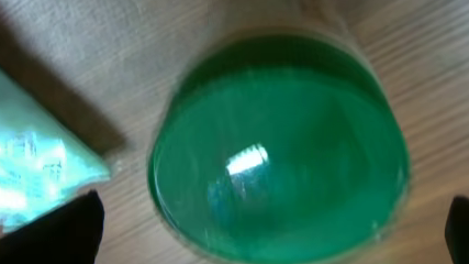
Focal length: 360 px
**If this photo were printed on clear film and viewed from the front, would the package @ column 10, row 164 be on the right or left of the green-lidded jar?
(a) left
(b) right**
(a) left

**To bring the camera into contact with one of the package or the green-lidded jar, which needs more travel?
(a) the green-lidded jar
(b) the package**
(b) the package

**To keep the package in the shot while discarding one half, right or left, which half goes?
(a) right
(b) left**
(a) right

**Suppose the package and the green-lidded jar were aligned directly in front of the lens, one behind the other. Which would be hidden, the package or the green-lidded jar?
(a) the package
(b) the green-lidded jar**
(a) the package

